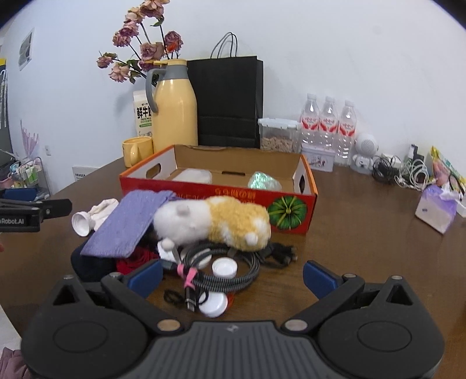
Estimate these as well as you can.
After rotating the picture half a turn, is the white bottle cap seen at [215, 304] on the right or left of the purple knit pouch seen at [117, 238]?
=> Left.
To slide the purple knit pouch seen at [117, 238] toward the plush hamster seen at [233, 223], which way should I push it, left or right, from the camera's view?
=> Right.
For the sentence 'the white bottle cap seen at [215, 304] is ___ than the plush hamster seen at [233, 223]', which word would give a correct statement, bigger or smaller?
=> Smaller.
